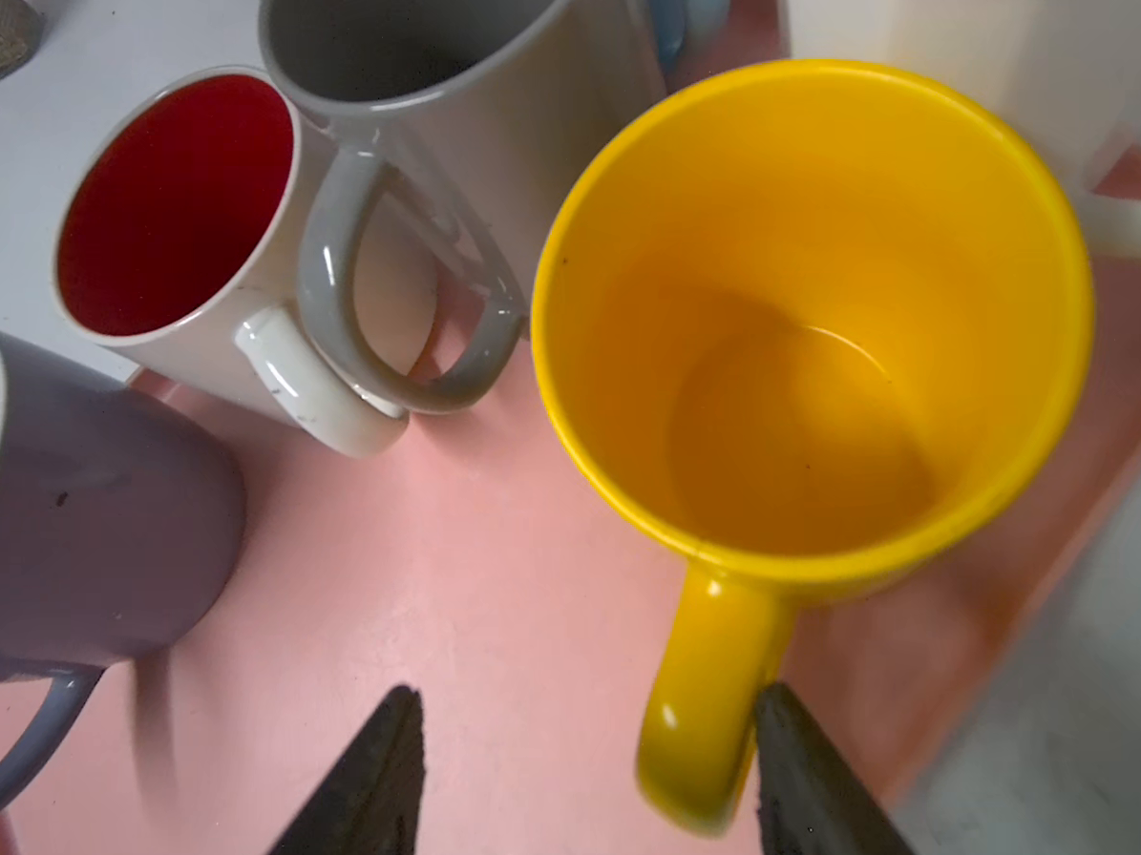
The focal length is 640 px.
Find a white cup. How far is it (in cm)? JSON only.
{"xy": [1077, 1], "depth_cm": 9.2}
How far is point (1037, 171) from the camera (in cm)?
9.4
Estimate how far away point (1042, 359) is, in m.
0.091
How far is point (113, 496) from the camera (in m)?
0.177
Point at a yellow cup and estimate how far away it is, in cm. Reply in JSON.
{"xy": [815, 287], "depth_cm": 15.4}
